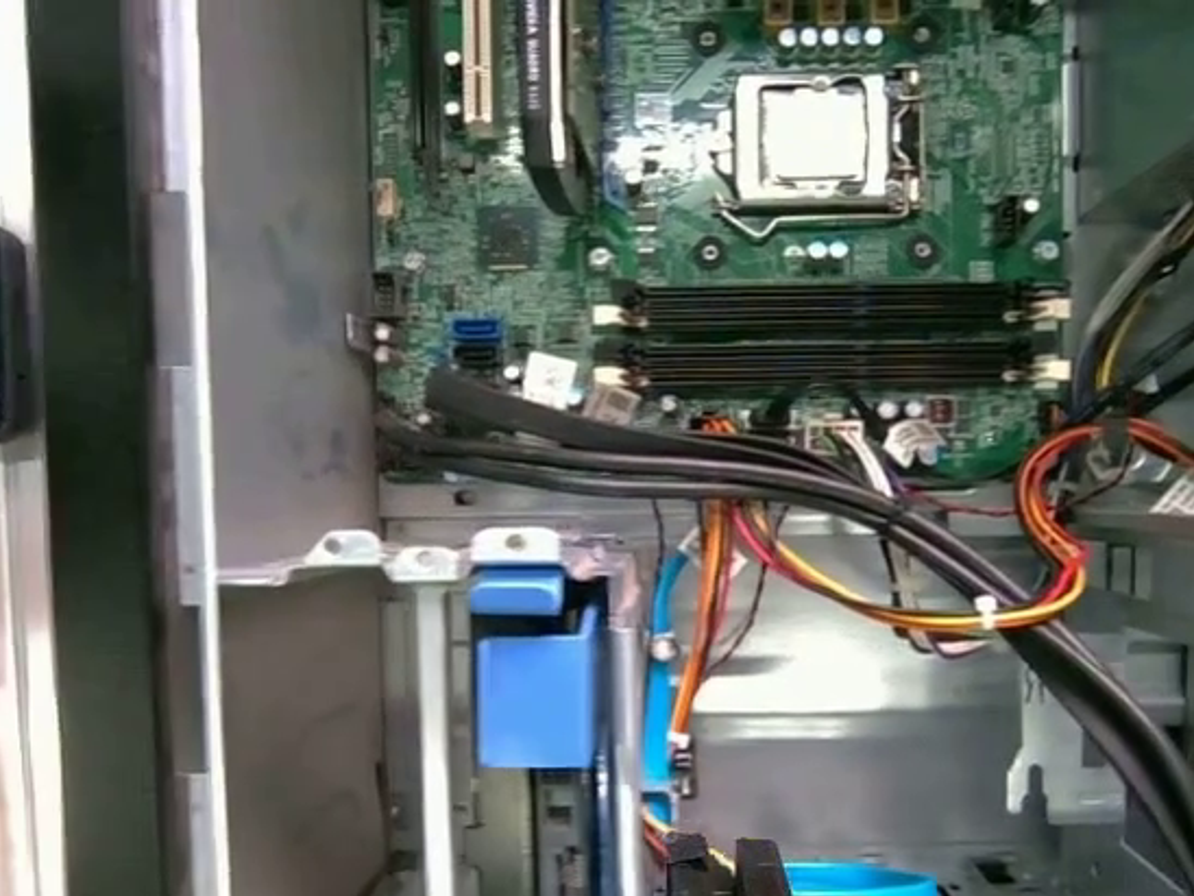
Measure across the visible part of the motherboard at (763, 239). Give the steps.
Real size ≈ 24.6 cm
Edge pixels: (375, 239), (1062, 239)
Size in the image = 1062 - 375 = 687 px
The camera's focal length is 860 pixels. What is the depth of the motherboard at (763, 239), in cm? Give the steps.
Depth = focal length · real size / size in the image = 860 · 24.6 / 687 = 30.8 cm
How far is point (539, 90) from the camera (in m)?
0.237
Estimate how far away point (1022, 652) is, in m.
0.235
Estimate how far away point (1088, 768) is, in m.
0.270
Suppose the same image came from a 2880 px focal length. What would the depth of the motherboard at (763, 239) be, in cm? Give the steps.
Depth = focal length · real size / size in the image = 2880 · 24.6 / 687 = 103.1 cm
